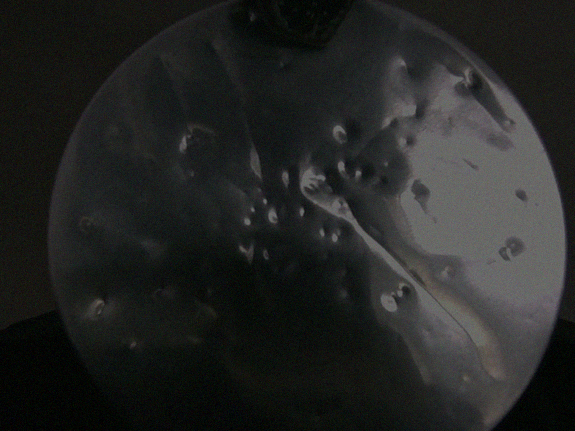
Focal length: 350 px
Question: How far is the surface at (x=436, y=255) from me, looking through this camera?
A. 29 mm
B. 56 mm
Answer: B. 56 mm

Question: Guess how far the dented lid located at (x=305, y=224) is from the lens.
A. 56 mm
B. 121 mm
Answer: A. 56 mm

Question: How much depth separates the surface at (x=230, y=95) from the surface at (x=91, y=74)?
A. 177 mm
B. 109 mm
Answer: B. 109 mm

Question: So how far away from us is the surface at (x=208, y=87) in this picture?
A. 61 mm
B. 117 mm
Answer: A. 61 mm

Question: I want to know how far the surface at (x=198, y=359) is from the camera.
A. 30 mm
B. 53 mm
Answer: B. 53 mm

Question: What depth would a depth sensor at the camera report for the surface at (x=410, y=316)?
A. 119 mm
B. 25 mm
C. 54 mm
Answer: C. 54 mm

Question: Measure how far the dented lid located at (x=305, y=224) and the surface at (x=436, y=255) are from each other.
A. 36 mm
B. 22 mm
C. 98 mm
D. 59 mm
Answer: B. 22 mm

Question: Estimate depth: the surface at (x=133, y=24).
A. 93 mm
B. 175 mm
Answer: B. 175 mm

